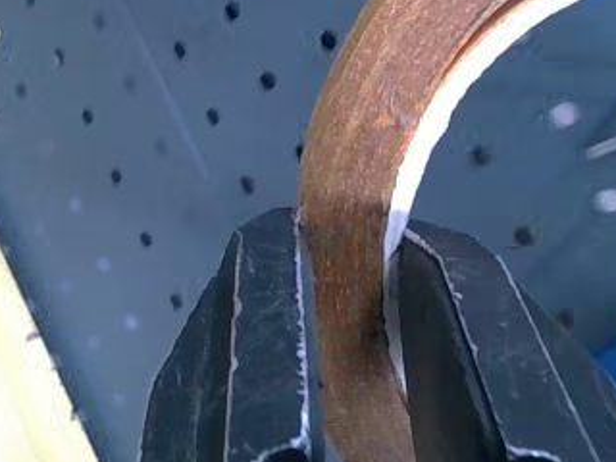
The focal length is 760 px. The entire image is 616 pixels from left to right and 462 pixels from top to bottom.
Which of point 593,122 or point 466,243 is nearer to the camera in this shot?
point 466,243

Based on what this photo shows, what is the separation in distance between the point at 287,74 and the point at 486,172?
6.1 cm

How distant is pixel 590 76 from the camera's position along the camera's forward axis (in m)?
0.167

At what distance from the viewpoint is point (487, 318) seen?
7.6 cm

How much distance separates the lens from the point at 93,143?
257mm

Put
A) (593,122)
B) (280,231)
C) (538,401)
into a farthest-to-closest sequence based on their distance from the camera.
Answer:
(593,122), (280,231), (538,401)

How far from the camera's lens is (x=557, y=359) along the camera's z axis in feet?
0.233

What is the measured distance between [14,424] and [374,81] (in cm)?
24.2

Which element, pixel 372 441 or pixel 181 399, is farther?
pixel 372 441

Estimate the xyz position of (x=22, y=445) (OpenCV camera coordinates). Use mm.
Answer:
(-105, 79, 285)

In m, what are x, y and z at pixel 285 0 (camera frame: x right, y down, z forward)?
(-0.006, -0.062, 0.201)

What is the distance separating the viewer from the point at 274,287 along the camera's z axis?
78mm

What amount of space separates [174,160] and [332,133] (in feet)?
0.499

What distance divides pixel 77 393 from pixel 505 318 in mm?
252

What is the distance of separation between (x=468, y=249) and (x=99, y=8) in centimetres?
18.5

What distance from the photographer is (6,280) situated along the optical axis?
0.973 ft

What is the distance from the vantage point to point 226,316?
0.073m

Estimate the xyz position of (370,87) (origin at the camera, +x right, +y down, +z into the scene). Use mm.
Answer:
(8, -18, 93)

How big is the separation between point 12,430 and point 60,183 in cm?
9.3

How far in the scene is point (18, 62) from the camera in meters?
0.266

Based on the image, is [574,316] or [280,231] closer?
[280,231]

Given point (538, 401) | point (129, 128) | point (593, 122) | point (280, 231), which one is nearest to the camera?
point (538, 401)

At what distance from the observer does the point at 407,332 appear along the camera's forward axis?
0.095 meters
